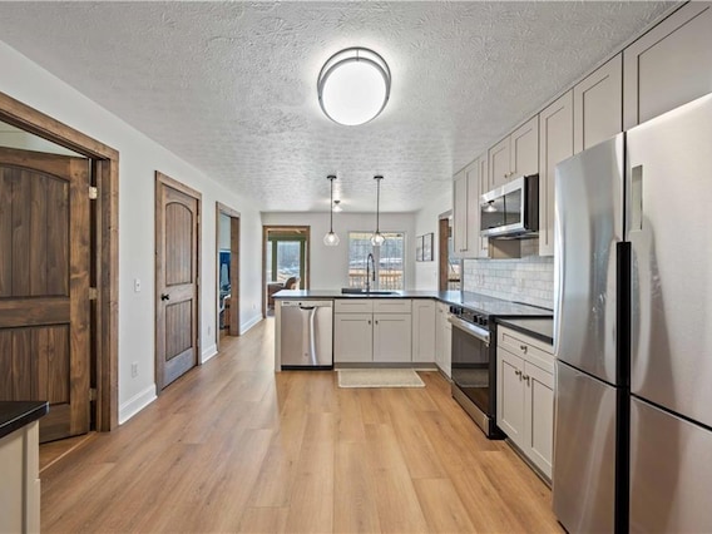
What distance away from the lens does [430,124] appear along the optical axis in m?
2.99

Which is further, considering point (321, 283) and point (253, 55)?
point (321, 283)

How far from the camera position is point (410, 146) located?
3.51 meters

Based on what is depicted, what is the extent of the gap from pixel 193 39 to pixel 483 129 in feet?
7.44

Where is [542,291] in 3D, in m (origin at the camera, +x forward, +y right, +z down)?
(3.24, 1.56, 0.20)

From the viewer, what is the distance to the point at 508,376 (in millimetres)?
2591

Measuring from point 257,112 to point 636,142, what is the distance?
7.37 feet

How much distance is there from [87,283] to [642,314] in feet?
10.5

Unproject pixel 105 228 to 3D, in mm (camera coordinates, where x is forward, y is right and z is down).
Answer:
(2723, -1859, -285)

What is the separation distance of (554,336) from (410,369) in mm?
2840

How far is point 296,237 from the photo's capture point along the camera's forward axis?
11232mm

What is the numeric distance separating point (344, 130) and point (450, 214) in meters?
3.00

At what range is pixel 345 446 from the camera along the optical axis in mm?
2574

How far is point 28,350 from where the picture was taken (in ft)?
7.84

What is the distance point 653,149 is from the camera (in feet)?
4.19

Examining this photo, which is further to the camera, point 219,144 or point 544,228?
point 219,144

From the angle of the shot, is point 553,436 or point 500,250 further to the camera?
point 500,250

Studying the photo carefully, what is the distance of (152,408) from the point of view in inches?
126

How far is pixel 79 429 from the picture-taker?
104 inches

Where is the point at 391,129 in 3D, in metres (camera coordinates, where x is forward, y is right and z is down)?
(3.09, 0.29, -1.12)

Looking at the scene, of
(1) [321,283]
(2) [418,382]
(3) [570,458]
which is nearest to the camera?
(3) [570,458]

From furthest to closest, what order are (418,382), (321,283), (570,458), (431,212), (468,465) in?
(321,283) → (431,212) → (418,382) → (468,465) → (570,458)

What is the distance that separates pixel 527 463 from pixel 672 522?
1.29 metres
